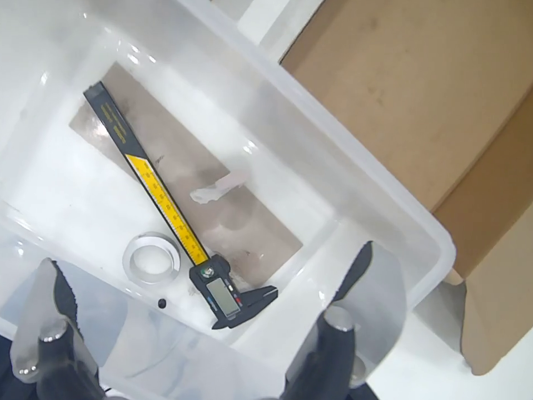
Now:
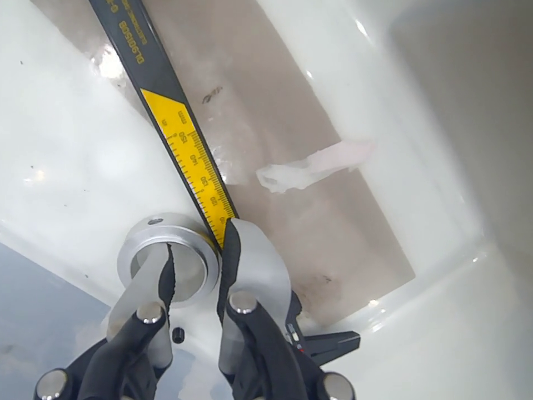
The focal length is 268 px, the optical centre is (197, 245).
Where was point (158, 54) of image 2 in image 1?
[131, 145]
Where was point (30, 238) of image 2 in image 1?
[67, 247]
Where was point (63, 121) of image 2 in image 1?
[86, 179]
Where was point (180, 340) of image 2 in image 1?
[163, 306]
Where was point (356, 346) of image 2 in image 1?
[276, 296]
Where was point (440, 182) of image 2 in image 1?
[295, 186]
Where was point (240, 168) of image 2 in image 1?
[181, 193]
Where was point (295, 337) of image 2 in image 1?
[233, 291]
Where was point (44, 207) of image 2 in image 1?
[76, 227]
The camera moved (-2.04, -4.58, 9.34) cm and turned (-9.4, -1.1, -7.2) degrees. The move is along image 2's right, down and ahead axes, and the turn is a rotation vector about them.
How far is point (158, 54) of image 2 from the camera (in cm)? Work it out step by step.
Same point in image 1: (131, 145)
Lens distortion: too large to triangulate
Depth by eye ≈ 9.0 cm
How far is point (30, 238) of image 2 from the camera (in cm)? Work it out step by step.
Same point in image 1: (67, 247)
Lens distortion: small
Without the rotation = (67, 247) rotated by (9.4, 1.1, 7.2) degrees = (75, 187)
Shift in y = 187 - 238 = -51 px
Pixels from centre = 187 - 245 = -58 px
Depth = (focal length · move down - pixels from centre · move ahead) / shift = (268 · (-4.58) - (-58) · 9.34) / (-51) = (-1227.44 - (-541.72)) / (-51) = -685.72 / (-51) = 13.4 cm
